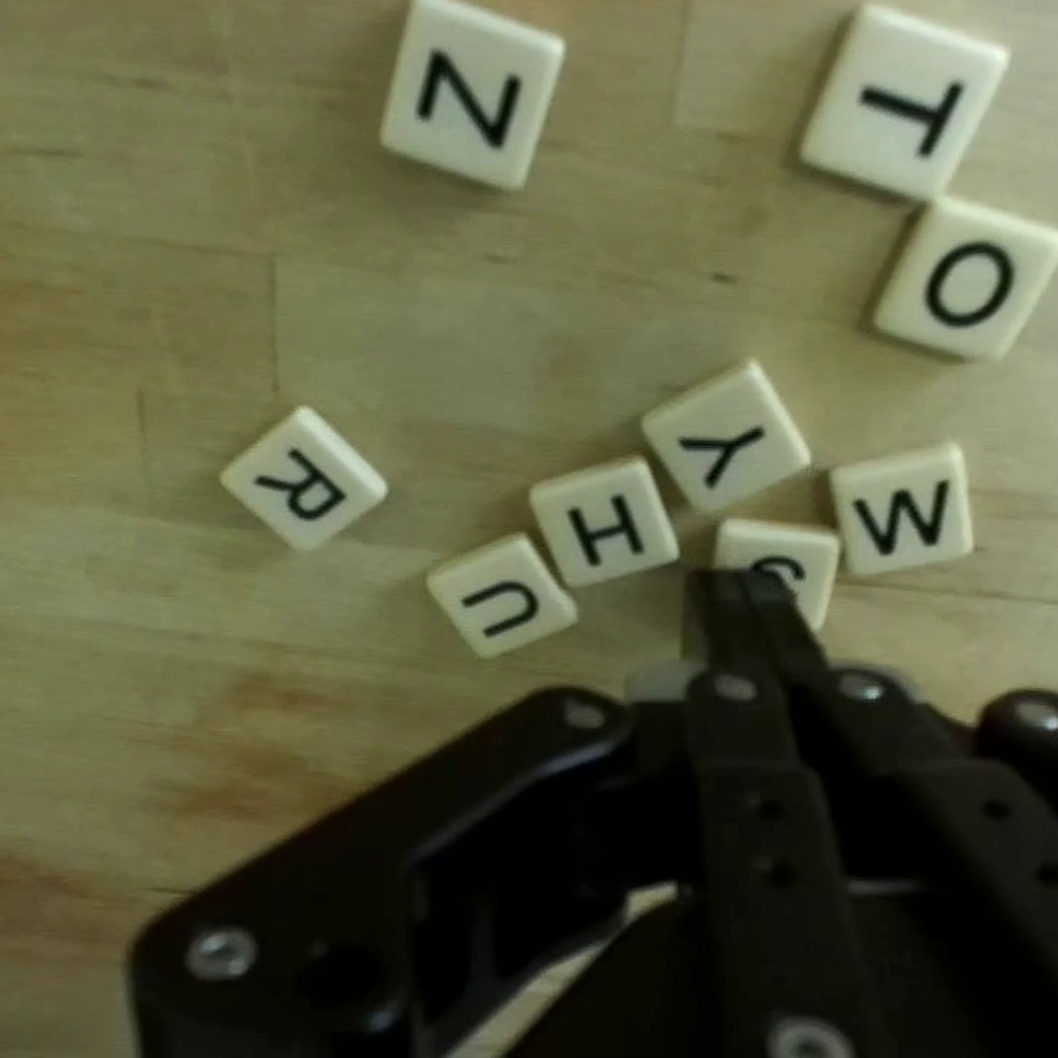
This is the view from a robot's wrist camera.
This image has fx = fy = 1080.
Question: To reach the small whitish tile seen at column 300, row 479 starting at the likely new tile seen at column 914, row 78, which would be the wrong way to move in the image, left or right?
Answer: Right

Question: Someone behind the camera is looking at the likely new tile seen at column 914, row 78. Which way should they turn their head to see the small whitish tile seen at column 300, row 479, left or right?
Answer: Left

